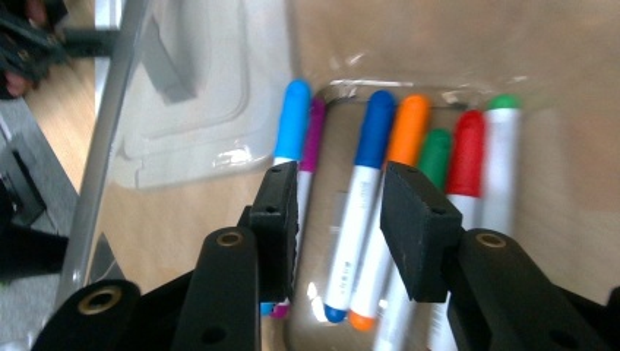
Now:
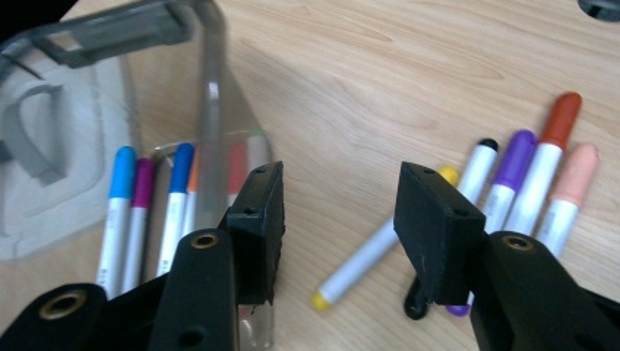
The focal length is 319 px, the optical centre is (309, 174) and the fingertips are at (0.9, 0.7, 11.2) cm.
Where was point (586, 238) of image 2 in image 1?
out of view
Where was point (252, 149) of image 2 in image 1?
[498, 128]
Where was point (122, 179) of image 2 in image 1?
[292, 131]
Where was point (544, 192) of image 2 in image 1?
out of view
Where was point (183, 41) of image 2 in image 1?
out of view
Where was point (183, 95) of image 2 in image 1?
[368, 9]
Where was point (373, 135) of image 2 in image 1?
out of view
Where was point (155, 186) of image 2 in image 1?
[322, 140]
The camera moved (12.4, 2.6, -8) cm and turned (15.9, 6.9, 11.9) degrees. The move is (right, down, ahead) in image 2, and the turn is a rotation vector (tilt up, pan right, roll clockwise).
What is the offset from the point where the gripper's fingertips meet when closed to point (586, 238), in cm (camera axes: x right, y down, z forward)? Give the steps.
Match in image 1: out of view, so can't triangulate
Estimated depth ≈ 20.2 cm
Right of the camera ≈ 17.7 cm
Down from the camera ≈ 4.1 cm
Offset = (right, down, depth) − fingertips = (17.7, 4.1, 20.2) − (0.9, 0.7, 11.2) = (16.8, 3.4, 9.0) cm
Between the fingers? no
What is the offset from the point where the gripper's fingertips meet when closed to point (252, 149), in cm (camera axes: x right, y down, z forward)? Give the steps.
Match in image 1: (498, 128)
Lens distortion: small
Corrected for the turn = (498, 128) rotated by (-15.9, -6.9, -11.9) degrees = (443, 185)
Disparity in x = 443 − 252 = 191 px
Pixels from centre = 443 − 309 = 134 px
Depth = (focal length × move right − pixels from centre × move ahead) / disparity = (319 × 12.4 − 134 × (-8)) / 191 = (3955.6 − (-1072)) / 191 = 5027.6 / 191 = 26.3 cm
Right of the camera = (x − centre x) × depth / focal length = (252 − 309) × 26.3 / 319 = -4.7 cm
Down from the camera = (y − centre y) × depth / focal length = (149 − 174) × 26.3 / 319 = -2.1 cm
Offset = (right, down, depth) − fingertips = (-4.7, -2.1, 26.3) − (0.9, 0.7, 11.2) = (-5.6, -2.8, 15.1) cm
Between the fingers? no
